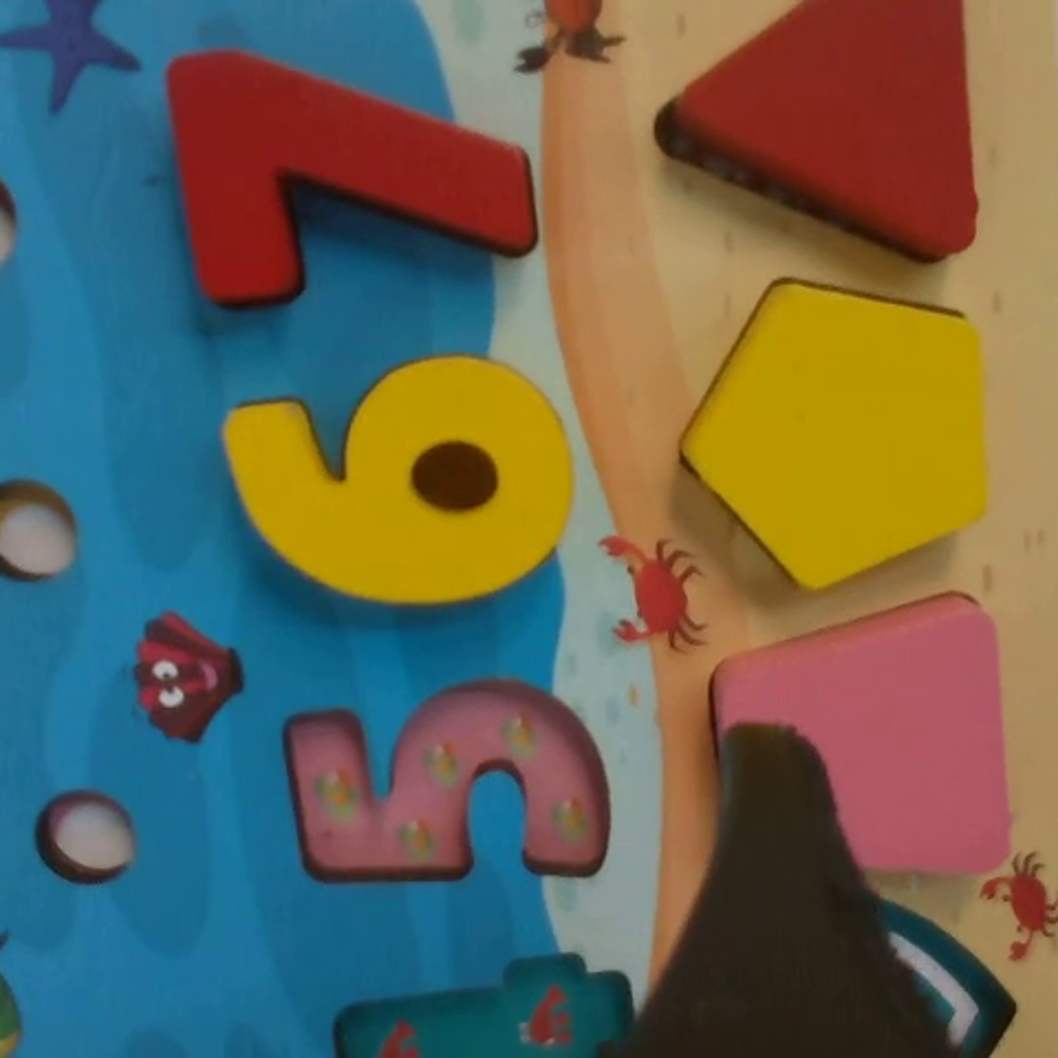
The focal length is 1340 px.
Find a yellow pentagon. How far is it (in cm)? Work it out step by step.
Position in the image: (843, 426)
Edge pixels: (809, 590), (870, 296)
Apparent size = sqrt((870 - 809)^2 + (590 - 296)^2) = 300 px
Physical size: about 3.4 cm
Distance = focal length * physical size / apparent size = 1340 * 3.4 / 300 = 15.2 cm
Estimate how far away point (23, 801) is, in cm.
16.9
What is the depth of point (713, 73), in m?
0.147
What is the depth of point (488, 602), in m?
0.164
